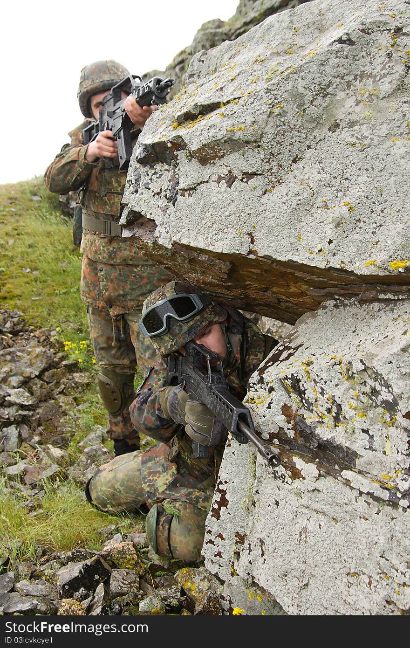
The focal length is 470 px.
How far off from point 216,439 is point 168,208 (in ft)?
3.72

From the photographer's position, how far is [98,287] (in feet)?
12.1

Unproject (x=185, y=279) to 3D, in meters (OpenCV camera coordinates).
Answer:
(-0.11, -0.24, 2.61)

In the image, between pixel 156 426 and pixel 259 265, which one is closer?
pixel 259 265

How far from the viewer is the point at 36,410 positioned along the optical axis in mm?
4543

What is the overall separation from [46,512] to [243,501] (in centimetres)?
163

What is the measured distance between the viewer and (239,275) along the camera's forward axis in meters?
2.17

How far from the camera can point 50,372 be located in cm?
498

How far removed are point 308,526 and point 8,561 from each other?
1.70 metres

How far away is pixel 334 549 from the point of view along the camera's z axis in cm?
166

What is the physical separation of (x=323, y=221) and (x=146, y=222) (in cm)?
92

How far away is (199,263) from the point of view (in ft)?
7.07

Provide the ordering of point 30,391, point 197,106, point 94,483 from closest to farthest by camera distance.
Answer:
point 197,106 → point 94,483 → point 30,391

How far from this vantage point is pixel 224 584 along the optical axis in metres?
2.15

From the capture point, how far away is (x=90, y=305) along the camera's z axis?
152 inches

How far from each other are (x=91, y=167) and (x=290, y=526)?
295cm

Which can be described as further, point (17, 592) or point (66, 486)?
point (66, 486)

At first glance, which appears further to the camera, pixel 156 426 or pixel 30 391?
pixel 30 391

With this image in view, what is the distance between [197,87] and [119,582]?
244 centimetres

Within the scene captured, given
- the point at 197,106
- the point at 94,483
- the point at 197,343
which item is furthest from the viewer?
the point at 94,483

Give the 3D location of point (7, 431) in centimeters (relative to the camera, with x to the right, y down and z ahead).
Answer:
(-174, 95, 418)

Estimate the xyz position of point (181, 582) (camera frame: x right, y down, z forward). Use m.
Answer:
(-0.12, 1.28, 2.35)

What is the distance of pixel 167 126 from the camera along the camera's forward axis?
86.7 inches
